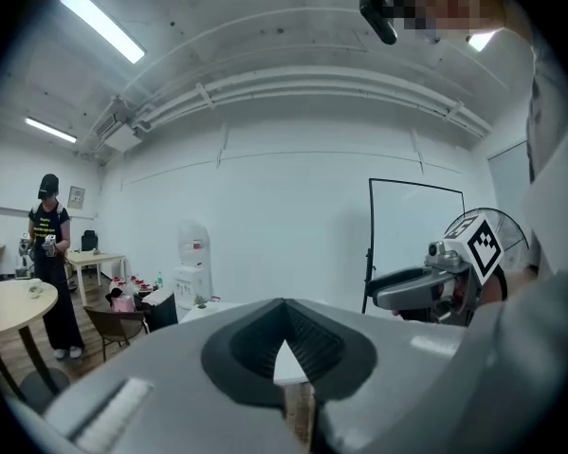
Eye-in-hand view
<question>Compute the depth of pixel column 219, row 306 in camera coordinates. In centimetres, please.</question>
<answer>Roughly 81.0 cm.</answer>
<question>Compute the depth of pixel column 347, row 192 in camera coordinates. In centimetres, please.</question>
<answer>Roughly 134.2 cm.</answer>
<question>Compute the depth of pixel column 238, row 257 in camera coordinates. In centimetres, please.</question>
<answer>Roughly 146.2 cm.</answer>
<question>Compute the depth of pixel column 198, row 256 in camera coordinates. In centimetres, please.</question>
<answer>Roughly 138.7 cm.</answer>
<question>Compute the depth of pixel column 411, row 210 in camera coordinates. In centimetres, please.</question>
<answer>Roughly 96.7 cm.</answer>
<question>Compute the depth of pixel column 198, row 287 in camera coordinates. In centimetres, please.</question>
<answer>Roughly 130.3 cm.</answer>
